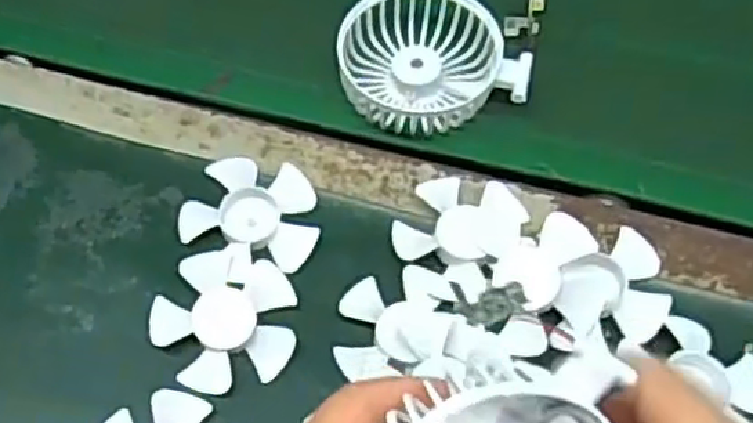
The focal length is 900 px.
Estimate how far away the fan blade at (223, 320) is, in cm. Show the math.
Opposite edges: (224, 248), (224, 395)
Actual size ≈ 7.4 cm
Size in pixels = 395 - 248 = 147 px
Distance from the camera = focal length * actual size / size in pixels = 900 * 7.4 / 147 = 45.3 cm
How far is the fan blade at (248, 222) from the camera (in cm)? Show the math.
Opposite edges: (177, 230), (319, 230)
Actual size ≈ 7.7 cm
Size in pixels = 319 - 177 = 142 px
Distance from the camera = focal length * actual size / size in pixels = 900 * 7.7 / 142 = 48.8 cm
